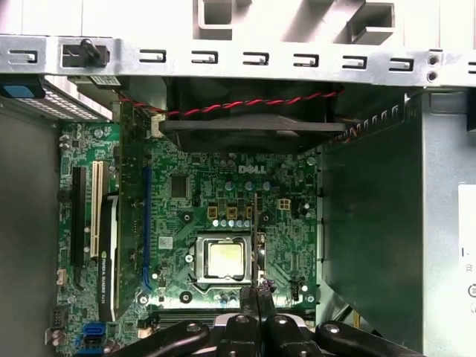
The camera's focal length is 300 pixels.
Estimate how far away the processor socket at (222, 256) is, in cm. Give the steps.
Physical size ≈ 4.8 cm
Opposite edges: (222, 232), (222, 283)
Size in pixels = 283 - 232 = 51 px
Depth = focal length × physical size / size in pixels = 300 × 4.8 / 51 = 28.2 cm
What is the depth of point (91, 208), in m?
0.271
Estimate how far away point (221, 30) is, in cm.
25.9
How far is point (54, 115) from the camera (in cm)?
25.4
